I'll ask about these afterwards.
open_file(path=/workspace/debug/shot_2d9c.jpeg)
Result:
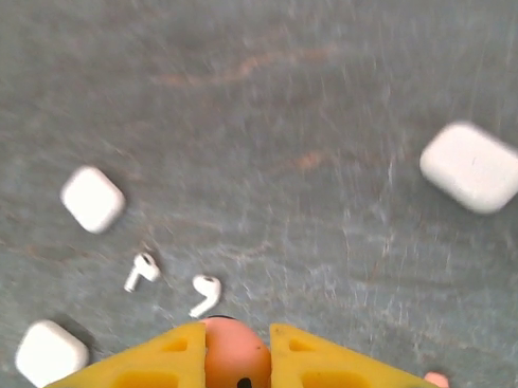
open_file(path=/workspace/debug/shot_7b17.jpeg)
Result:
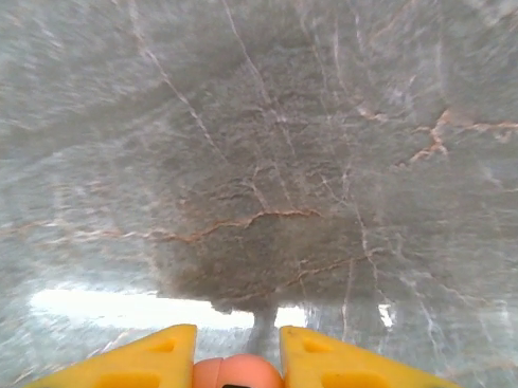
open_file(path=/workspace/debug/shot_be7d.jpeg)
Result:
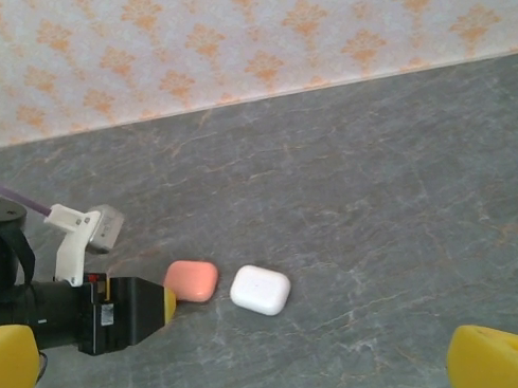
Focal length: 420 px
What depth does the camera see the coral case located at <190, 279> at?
~44.7 cm.

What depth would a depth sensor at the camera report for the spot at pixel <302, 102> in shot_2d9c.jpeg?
~34.3 cm.

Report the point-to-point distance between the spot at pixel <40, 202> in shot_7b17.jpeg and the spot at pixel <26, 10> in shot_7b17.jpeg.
~4.5 cm.

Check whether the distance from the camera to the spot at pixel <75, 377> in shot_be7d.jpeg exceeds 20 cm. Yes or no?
Yes.

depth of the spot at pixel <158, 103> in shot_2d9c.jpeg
~38.9 cm.

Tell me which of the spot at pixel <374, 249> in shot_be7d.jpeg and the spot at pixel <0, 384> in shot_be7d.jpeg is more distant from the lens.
The spot at pixel <374, 249> in shot_be7d.jpeg.

